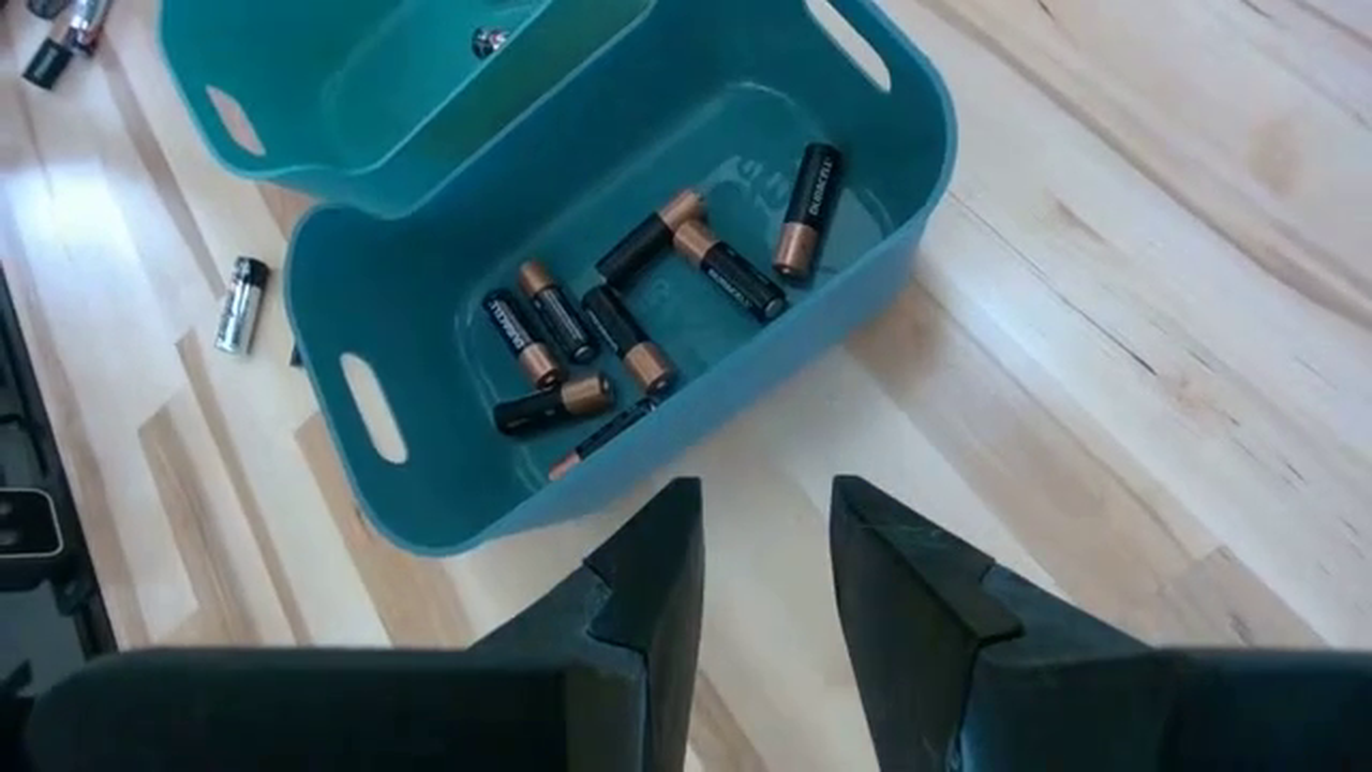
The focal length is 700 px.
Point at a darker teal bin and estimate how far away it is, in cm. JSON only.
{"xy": [725, 84], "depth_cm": 28.0}
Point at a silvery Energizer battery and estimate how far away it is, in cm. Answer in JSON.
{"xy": [249, 269], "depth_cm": 35.4}
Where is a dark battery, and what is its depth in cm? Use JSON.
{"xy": [522, 339], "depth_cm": 28.2}
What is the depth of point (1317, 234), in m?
0.210
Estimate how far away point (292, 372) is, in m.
0.344
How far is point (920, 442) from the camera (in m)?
0.237
